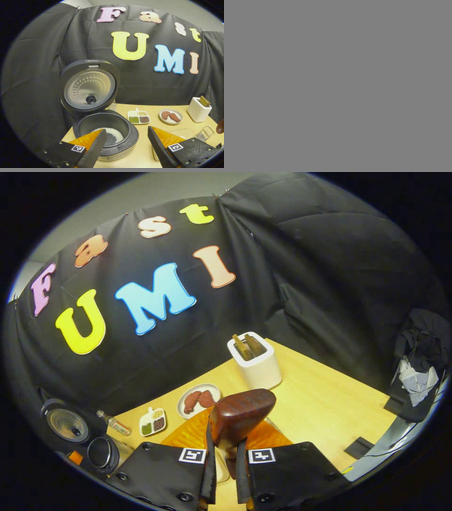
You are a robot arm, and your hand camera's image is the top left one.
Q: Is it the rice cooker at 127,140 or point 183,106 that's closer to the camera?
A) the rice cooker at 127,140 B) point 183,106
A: A) the rice cooker at 127,140
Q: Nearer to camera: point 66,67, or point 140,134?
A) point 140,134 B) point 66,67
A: B) point 66,67
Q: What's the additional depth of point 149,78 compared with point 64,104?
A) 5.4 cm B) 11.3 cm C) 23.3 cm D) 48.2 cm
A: D) 48.2 cm
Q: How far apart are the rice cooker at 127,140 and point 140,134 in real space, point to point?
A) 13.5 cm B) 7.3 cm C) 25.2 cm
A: C) 25.2 cm
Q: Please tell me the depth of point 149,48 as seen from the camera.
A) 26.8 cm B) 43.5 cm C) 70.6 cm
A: C) 70.6 cm
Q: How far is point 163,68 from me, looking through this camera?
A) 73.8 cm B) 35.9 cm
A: A) 73.8 cm
